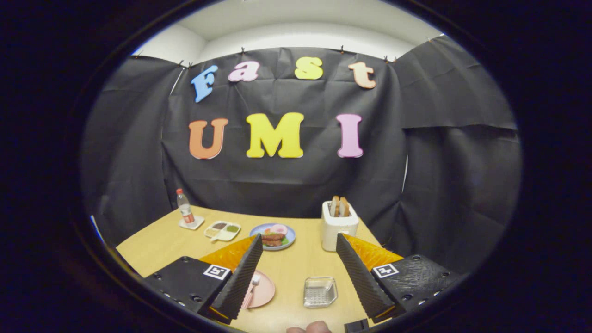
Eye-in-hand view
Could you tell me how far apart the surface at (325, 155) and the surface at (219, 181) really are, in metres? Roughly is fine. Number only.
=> 0.72
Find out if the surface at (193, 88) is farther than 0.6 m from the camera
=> Yes.
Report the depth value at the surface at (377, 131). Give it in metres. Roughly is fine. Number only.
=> 0.84
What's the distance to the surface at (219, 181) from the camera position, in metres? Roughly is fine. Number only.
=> 0.89
